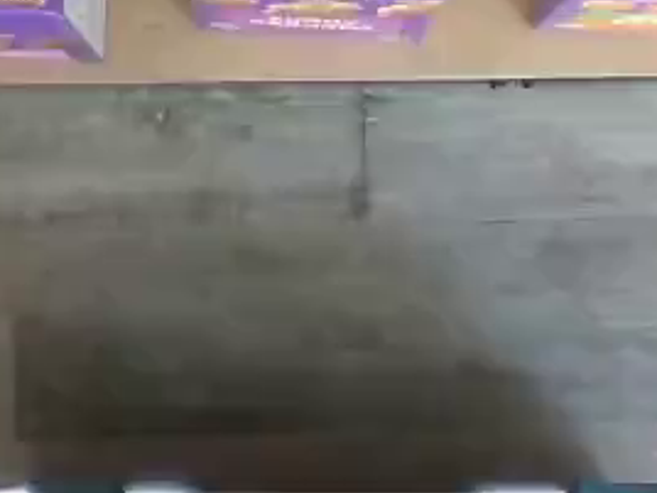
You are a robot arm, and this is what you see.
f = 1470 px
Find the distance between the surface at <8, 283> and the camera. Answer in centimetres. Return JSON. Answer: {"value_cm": 99.1}
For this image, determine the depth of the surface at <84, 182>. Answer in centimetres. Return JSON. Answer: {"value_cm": 99.4}
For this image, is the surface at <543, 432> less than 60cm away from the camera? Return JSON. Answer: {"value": false}
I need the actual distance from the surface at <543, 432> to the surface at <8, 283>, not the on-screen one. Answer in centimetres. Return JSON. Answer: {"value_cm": 37.5}
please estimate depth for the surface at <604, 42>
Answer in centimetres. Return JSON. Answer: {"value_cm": 93.3}
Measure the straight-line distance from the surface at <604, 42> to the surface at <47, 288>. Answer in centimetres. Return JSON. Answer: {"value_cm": 39.6}
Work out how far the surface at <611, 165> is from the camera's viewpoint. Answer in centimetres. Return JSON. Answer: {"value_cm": 100.4}
